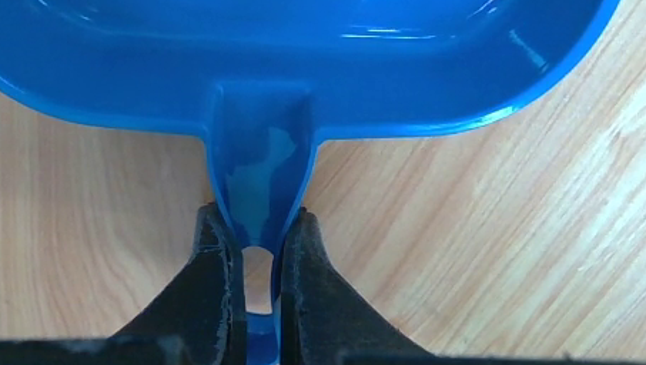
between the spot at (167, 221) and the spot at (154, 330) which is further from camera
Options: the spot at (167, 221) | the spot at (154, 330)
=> the spot at (167, 221)
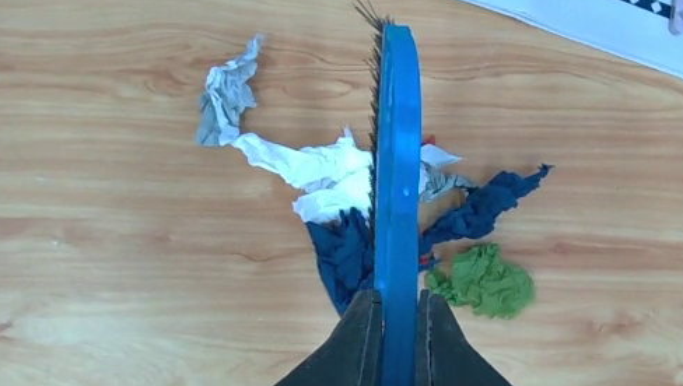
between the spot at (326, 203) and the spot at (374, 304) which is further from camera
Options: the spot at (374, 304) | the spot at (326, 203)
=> the spot at (326, 203)
